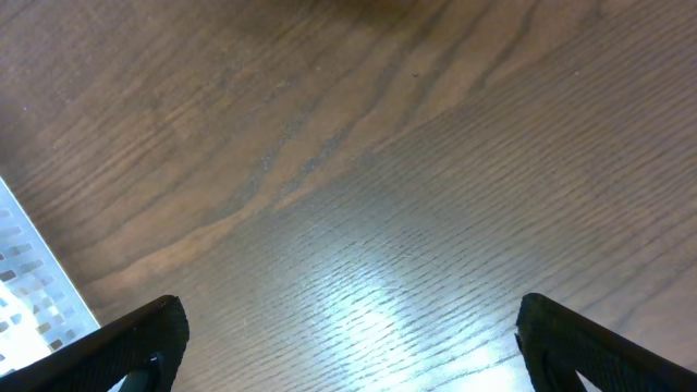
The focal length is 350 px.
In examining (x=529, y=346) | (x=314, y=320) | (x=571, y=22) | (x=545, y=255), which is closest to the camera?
(x=529, y=346)

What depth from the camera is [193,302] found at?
0.836 ft

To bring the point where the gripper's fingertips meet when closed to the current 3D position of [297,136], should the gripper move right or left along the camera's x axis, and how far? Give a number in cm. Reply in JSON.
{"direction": "left", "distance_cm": 2.9}

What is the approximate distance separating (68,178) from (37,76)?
0.069 metres

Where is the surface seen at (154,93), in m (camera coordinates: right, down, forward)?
(-0.123, -0.065, 0.227)

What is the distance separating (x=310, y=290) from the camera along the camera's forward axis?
0.242 m

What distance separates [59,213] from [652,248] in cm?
39.4

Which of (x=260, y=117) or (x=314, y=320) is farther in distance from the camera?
(x=314, y=320)

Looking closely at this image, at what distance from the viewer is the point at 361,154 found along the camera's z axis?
0.219 meters

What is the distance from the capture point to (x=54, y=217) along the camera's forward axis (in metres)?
0.254

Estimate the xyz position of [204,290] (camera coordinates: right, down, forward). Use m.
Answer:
(-0.101, 0.068, 0.252)

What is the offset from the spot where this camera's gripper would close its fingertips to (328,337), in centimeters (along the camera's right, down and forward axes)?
(-1.2, 6.5, 15.3)

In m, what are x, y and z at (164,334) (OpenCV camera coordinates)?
(-0.044, 0.034, 0.086)

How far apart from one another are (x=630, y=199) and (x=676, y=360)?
0.367 ft

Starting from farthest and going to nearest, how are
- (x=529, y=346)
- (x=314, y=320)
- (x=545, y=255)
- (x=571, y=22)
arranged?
(x=314, y=320)
(x=545, y=255)
(x=571, y=22)
(x=529, y=346)

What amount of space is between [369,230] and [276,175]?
0.070 m

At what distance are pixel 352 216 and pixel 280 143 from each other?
0.214 ft

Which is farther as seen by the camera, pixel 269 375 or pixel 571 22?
pixel 269 375

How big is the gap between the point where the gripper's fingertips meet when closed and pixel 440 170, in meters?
0.143

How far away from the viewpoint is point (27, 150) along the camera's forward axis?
0.805 ft

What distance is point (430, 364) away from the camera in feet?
0.797

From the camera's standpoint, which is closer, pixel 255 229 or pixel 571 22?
pixel 571 22

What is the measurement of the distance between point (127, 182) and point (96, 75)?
0.072 m

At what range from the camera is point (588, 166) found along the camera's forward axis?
0.205 meters

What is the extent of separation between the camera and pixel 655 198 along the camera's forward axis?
0.204m

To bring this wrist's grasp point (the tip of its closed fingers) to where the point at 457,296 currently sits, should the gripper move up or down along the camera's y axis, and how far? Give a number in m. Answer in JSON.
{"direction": "down", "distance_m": 0.032}

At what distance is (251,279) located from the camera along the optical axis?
246mm
